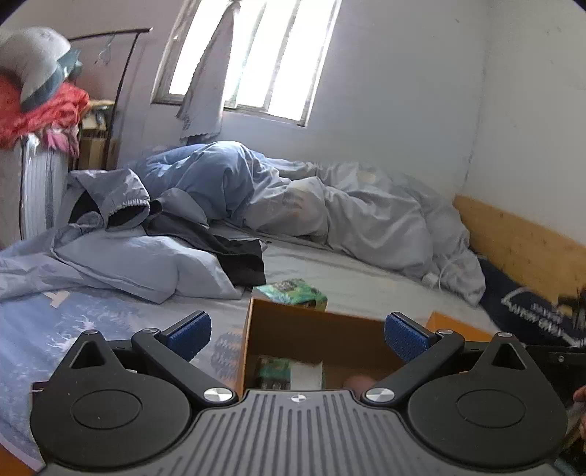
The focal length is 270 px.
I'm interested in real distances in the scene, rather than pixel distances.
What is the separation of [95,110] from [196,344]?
1.49m

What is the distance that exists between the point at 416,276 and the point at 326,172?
0.67 metres

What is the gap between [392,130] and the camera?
4.557 ft

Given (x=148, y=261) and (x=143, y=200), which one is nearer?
(x=148, y=261)

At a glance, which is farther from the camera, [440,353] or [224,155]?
[224,155]

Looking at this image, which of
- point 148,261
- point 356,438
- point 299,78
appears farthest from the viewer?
point 299,78

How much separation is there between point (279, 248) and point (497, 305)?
827 mm

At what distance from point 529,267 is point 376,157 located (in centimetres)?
99.8

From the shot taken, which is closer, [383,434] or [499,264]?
[383,434]

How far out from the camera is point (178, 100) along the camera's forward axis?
1233 millimetres

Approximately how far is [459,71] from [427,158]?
27.73 inches

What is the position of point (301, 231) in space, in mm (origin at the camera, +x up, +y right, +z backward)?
(76, -1, -996)

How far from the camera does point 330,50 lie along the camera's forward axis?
4.013ft

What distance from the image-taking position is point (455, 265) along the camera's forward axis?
1.02m

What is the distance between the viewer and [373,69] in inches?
50.03

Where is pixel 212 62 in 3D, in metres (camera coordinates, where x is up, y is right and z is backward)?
(0.956, -0.447, -1.086)

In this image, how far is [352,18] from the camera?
1.16 metres

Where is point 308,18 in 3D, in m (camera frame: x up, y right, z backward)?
(1.378, 0.043, -1.177)

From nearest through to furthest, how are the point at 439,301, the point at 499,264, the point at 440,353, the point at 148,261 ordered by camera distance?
the point at 440,353
the point at 148,261
the point at 439,301
the point at 499,264

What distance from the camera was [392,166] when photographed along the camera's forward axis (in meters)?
1.46

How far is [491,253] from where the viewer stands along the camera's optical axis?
116.7 cm

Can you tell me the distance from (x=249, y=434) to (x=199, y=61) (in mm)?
1567

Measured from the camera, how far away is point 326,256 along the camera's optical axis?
3.140ft
